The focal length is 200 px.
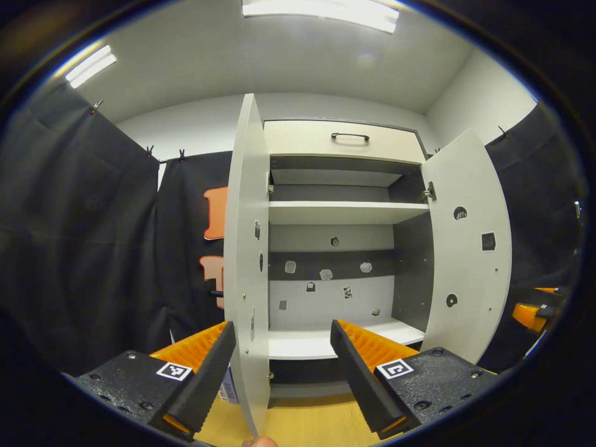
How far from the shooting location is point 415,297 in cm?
52.0

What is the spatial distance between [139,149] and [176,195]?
1.241ft

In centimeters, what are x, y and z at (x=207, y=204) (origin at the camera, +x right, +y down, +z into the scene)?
(-45.1, -10.9, 91.2)

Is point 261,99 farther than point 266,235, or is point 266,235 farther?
point 261,99

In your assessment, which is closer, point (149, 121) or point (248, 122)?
point (248, 122)

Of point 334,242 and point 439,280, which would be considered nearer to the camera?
point 439,280

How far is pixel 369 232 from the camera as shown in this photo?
721 millimetres

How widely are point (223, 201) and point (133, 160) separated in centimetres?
55.6

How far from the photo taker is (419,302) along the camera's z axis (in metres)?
0.49

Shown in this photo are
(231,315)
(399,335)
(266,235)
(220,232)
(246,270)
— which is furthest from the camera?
(220,232)

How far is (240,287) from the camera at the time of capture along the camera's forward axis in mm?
206

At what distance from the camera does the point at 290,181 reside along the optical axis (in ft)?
2.25

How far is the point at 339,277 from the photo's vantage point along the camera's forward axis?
69.1 cm

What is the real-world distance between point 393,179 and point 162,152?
68.77 inches

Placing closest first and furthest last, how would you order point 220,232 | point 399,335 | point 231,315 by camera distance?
1. point 231,315
2. point 399,335
3. point 220,232

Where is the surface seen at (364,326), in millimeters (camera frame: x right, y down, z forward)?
(244, 413, 595)

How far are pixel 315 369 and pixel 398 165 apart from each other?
71.0cm

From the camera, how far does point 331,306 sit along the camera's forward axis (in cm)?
67.2

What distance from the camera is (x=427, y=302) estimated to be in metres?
0.45

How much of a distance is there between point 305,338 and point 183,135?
6.600 feet

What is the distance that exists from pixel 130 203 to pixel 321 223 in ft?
2.75

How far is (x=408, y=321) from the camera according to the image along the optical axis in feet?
1.73

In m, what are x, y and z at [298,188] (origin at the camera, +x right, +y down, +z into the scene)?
(0.004, -0.146, 0.717)
